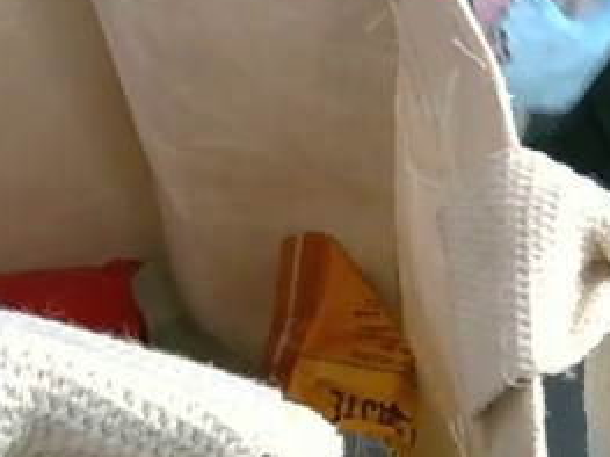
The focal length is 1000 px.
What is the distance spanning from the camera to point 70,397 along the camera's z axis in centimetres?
9.9

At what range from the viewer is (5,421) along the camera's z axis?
0.098 metres

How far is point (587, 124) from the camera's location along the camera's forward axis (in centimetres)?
57.4

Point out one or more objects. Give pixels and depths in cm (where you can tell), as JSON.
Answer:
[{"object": "orange snack packet", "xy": [346, 365]}, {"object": "woven handle", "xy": [56, 423], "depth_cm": 10.0}]

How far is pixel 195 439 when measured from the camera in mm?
100
